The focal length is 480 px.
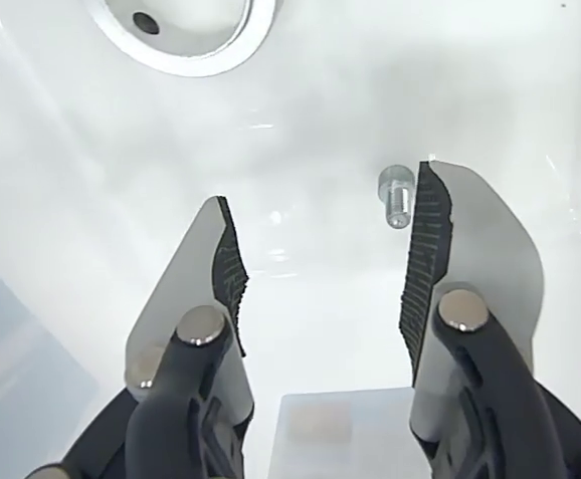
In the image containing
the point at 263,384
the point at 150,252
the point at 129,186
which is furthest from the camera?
the point at 263,384

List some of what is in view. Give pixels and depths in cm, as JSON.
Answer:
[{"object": "small bolt", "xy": [396, 193], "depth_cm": 15.4}]

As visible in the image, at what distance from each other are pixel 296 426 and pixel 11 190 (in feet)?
0.423

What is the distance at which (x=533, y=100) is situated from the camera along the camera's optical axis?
0.133 m

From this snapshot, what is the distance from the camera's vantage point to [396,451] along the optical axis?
13.6 centimetres

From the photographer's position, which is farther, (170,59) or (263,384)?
(263,384)

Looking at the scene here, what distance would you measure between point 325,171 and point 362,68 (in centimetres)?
3.9

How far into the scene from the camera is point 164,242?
0.646 feet

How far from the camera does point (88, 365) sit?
254 millimetres

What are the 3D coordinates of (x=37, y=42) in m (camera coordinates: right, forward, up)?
(-0.074, 0.148, 0.057)

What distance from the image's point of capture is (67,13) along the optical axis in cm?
14.0

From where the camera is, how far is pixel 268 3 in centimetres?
12.1

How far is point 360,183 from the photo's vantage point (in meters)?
0.164

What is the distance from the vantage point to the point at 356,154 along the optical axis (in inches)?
6.17

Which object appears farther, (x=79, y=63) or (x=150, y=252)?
(x=150, y=252)

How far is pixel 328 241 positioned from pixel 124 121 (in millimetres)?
80

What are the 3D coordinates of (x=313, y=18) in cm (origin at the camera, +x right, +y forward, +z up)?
(0.5, 13.0, 6.0)

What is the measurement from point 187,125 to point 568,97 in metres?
0.118
